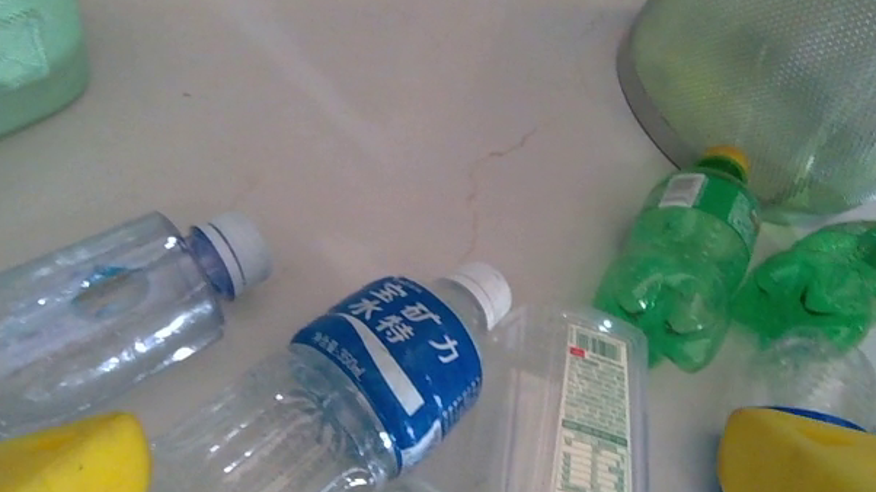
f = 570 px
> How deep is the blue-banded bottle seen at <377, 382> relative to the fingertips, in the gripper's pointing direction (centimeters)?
Around 8 cm forward.
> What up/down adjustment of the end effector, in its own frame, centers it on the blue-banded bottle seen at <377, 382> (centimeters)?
The gripper should go 5 cm down.
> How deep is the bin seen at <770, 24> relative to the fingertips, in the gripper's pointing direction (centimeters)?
Around 27 cm forward.
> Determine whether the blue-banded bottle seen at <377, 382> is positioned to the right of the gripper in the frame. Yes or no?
No.
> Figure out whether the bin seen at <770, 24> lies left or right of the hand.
Right for the bin seen at <770, 24>.
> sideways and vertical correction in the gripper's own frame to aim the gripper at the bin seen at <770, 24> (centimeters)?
You'd move 19 cm right and 4 cm up.
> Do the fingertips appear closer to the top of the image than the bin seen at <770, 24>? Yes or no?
No.
